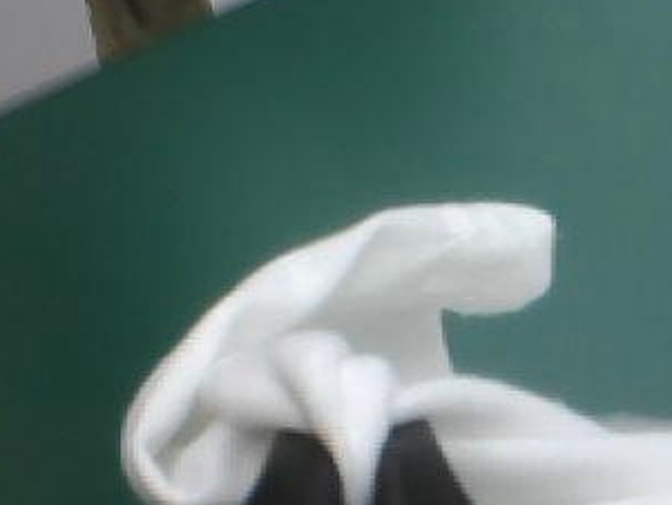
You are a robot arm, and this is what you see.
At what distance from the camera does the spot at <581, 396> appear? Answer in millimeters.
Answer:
roughly 501 mm
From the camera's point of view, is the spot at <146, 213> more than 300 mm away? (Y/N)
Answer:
Y
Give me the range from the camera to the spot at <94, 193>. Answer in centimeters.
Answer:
roughly 61 cm
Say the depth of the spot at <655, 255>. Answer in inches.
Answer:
roughly 21 in
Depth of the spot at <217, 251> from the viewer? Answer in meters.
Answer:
roughly 0.58 m
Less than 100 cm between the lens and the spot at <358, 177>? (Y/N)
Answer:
Y
